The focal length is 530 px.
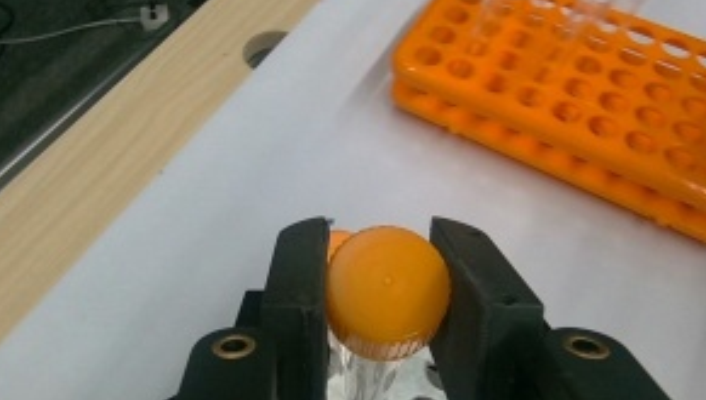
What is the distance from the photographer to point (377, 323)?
0.084 m

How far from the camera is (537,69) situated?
1.108 ft

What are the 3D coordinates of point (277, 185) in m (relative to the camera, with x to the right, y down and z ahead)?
(-0.049, -0.009, 0.339)

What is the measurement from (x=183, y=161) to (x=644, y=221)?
0.297m

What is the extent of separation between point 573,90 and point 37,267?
1.168 feet

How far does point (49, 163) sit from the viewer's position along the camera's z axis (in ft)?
1.200

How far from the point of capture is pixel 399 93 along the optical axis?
357 mm

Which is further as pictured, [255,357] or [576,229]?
[576,229]

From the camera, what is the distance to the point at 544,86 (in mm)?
328

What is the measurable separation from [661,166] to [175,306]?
0.927 feet

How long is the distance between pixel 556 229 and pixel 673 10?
9.51 inches

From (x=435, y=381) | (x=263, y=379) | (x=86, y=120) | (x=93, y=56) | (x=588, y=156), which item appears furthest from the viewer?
(x=93, y=56)

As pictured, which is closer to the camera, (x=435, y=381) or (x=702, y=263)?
(x=435, y=381)

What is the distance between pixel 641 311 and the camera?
30.4cm

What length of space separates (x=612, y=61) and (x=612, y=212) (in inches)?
3.71

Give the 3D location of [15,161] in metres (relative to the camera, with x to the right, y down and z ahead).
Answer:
(-0.747, -0.086, 1.134)

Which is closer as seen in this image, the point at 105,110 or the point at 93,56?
the point at 105,110

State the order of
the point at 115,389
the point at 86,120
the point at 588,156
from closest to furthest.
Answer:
the point at 115,389, the point at 588,156, the point at 86,120

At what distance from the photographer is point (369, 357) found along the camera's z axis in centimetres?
8.7

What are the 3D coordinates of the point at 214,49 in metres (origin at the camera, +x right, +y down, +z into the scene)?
(-0.113, -0.122, 0.432)

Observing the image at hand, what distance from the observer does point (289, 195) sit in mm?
335

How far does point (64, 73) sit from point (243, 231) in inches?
47.25

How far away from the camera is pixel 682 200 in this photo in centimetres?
30.2
